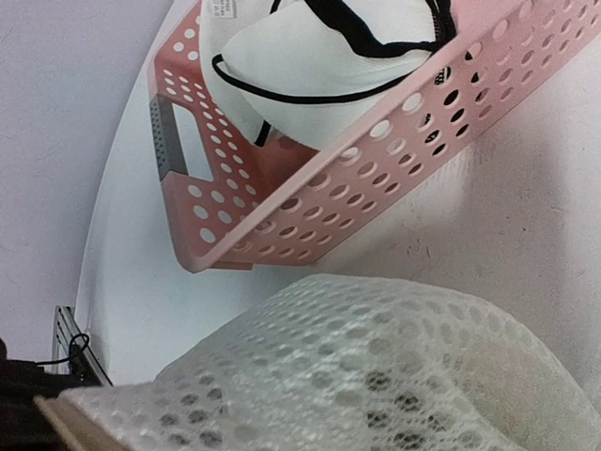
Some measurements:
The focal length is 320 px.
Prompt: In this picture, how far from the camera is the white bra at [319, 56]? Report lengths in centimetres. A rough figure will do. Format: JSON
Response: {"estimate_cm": 17}

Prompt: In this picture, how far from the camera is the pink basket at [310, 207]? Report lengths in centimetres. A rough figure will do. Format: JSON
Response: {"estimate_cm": 13}

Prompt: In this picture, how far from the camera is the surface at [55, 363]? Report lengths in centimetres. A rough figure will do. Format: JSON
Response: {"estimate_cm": 39}

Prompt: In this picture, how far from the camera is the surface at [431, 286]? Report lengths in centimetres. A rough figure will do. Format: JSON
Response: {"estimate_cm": 15}

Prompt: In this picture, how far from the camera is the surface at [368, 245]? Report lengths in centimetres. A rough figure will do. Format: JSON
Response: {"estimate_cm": 18}

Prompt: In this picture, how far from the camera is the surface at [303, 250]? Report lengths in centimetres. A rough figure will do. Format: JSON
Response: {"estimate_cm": 17}

